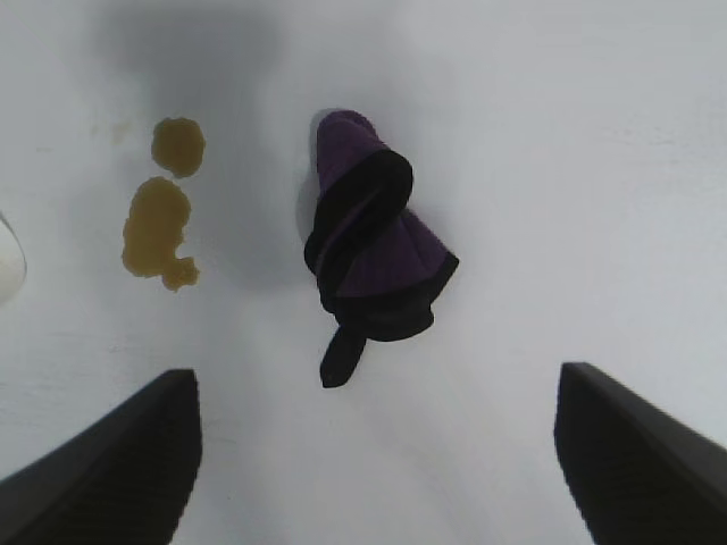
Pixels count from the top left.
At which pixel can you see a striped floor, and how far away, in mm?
The camera can't see the striped floor from here.

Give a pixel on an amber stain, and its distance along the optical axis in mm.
(x=159, y=221), 314mm

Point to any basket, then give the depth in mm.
The camera can't see the basket from here.

